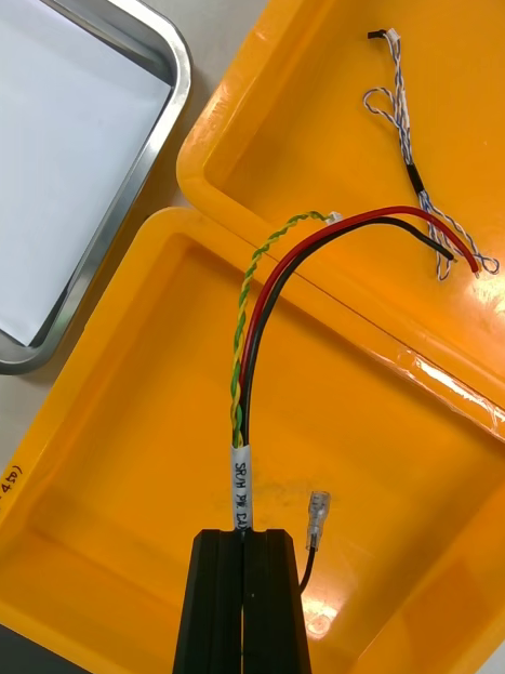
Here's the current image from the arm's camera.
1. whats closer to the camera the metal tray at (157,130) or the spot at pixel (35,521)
the metal tray at (157,130)
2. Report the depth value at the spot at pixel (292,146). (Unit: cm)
29.2 centimetres
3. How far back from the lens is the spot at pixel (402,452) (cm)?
33.2 centimetres
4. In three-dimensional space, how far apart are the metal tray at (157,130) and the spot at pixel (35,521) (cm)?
31.1 centimetres
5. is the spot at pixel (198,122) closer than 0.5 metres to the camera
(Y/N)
Y
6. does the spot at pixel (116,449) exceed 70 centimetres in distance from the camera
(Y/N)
N
